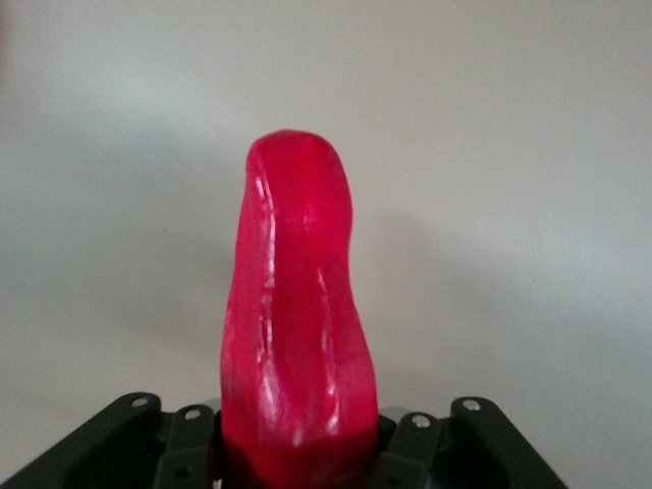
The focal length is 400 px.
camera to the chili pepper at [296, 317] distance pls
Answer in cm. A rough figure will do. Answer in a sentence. Seen from the camera, the chili pepper at [296, 317] lies at a depth of 10cm.
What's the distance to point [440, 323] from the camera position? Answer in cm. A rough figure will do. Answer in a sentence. Point [440, 323] sits 25cm from the camera.
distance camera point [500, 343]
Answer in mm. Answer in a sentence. In camera coordinates, point [500, 343] has a depth of 251mm.
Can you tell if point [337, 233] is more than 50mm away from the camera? Yes.
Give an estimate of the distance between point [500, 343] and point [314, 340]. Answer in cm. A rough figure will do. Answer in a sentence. In the real scene, point [500, 343] and point [314, 340] are separated by 19cm, point to point.
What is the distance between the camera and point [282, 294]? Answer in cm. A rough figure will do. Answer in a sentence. In this image, the depth of point [282, 294] is roughly 10cm.
